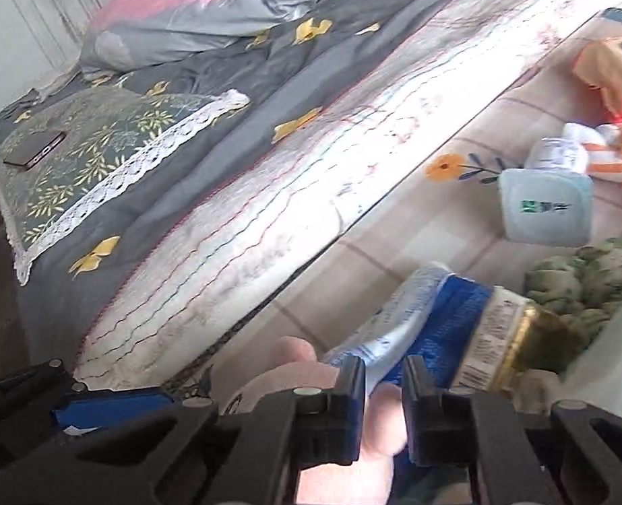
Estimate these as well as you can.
**Question:** From where this photo was taken, how far away is the surface at (572, 197)? I need it in m. Format: JSON
**Answer:** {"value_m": 0.299}

**Question:** From where this photo was taken, how far away is the surface at (496, 262)? I need it in m. Format: JSON
**Answer:** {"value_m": 0.342}

**Question:** From where this photo was taken, how far away is the surface at (319, 238)? I need it in m. Format: JSON
**Answer:** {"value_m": 0.403}

**Question:** From where this photo was taken, how far away is the surface at (96, 470)? I need it in m. Format: JSON
**Answer:** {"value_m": 0.066}

**Question:** From where this photo was taken, how far away is the surface at (113, 369)? I need it in m. Format: JSON
**Answer:** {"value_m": 0.335}

**Question:** From where this photo was taken, how far away is the surface at (294, 431)? I need it in m. Format: JSON
**Answer:** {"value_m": 0.084}

**Question:** How far does the surface at (497, 34) lie from the point of view of this shot? I need it in m. Format: JSON
**Answer:** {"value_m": 0.462}

